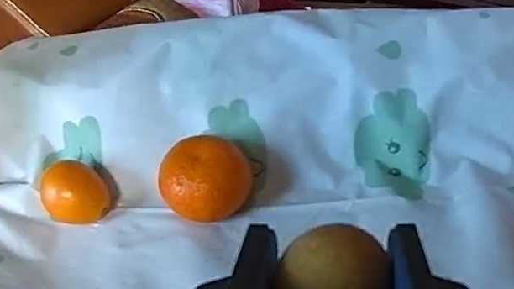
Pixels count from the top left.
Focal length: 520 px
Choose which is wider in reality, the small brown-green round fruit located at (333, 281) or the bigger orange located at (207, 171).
the bigger orange
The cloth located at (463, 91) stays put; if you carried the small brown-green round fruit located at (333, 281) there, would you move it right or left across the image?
right
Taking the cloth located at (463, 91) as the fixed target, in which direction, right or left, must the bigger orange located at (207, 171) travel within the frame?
right
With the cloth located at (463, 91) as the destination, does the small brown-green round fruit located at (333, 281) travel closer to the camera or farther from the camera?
farther
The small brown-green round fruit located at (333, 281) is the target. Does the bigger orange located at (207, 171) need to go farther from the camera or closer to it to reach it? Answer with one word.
closer
